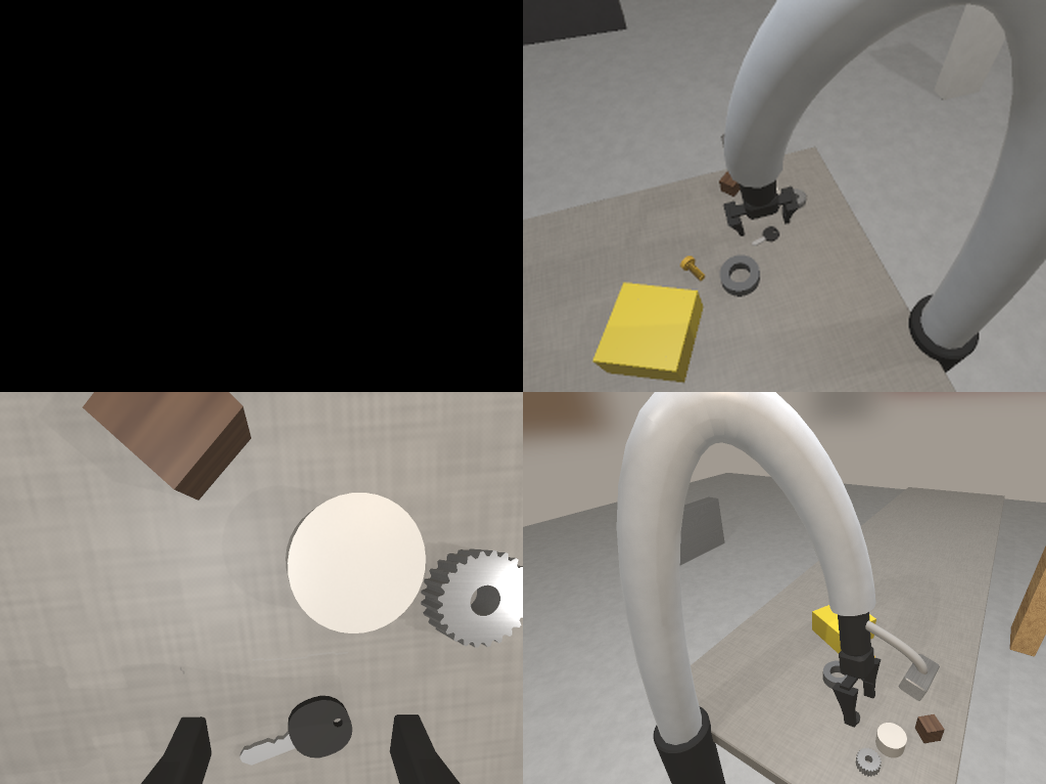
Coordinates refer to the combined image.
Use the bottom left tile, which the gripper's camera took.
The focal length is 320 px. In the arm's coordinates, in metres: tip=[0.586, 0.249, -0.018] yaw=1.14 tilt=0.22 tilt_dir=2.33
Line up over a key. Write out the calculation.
Key: at (307, 732)
Spot straight below the gripper: (297, 711)
Offset right in the image ≈ 0.005 m
Offset up in the image ≈ -0.010 m
Image right, in the arm's axes = (cos(yaw), sin(yaw)) = (cos(1.14), sin(1.14)) = (0.418, 0.909)
Image up, in the arm's axes = (-sin(yaw), cos(yaw)) = (-0.909, 0.418)
Move = offset right · image right + offset up · image up = 0.005 · (0.418, 0.909) + (-0.010) · (-0.909, 0.418) = (0.011, 0.000) m
Goal = tip + move = (0.586, 0.249) + (0.011, 0.000) = (0.597, 0.249) m
Length of the move = √(0.011² + 0.000²) = 0.011 m
Lined up before the move (within 0.02 m)? 0.011 < 0.02, so yes
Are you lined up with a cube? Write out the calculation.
Cube: at (173, 424)
Spot straight below the gripper: (297, 711)
Offset right in the image ≈ -0.033 m
Offset up in the image ≈ 0.100 m
Image right, in the arm's axes = (cos(yaw), sin(yaw)) = (cos(1.14), sin(1.14)) = (0.418, 0.909)
Image up, in the arm's axes = (-sin(yaw), cos(yaw)) = (-0.909, 0.418)
Move = offset right · image right + offset up · image up = -0.033 · (0.418, 0.909) + 0.100 · (-0.909, 0.418) = (-0.105, 0.012) m
Goal = tip + move = (0.586, 0.249) + (-0.105, 0.012) = (0.481, 0.261) m
Length of the move = √((-0.105)² + 0.012²) = 0.106 m
Lined up (within 0.02 m)? 0.106 ≥ 0.02, so no
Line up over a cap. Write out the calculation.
Cap: at (356, 562)
Spot straight below the gripper: (297, 711)
Offset right in the image ≈ 0.018 m
Offset up in the image ≈ 0.062 m
Image right, in the arm's axes = (cos(yaw), sin(yaw)) = (cos(1.14), sin(1.14)) = (0.418, 0.909)
Image up, in the arm's axes = (-sin(yaw), cos(yaw)) = (-0.909, 0.418)
Move = offset right · image right + offset up · image up = 0.018 · (0.418, 0.909) + 0.062 · (-0.909, 0.418) = (-0.049, 0.042) m
Goal = tip + move = (0.586, 0.249) + (-0.049, 0.042) = (0.537, 0.291) m
Length of the move = √((-0.049)² + 0.042²) = 0.065 m
Lined up before the move (within 0.02 m)? 0.065 ≥ 0.02, so no
